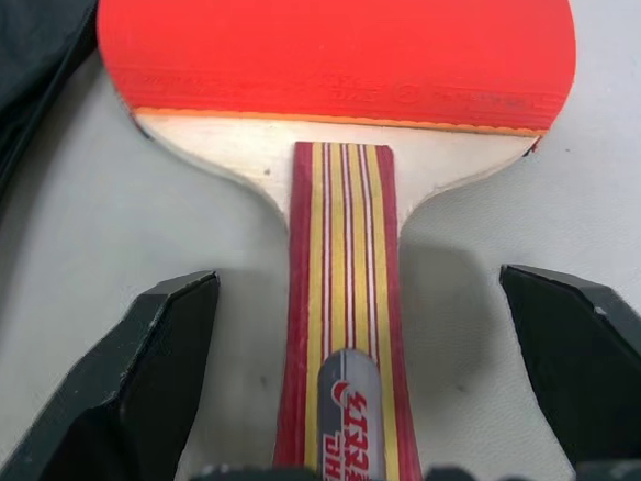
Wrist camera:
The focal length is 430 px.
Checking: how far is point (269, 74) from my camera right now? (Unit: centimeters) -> 11.5 centimeters
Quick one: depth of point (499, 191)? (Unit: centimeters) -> 12.8 centimeters
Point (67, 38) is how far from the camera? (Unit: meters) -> 0.120 meters
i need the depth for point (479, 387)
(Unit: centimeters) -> 10.2 centimeters
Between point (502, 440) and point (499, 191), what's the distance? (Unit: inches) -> 2.7 inches
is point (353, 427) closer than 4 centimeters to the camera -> no
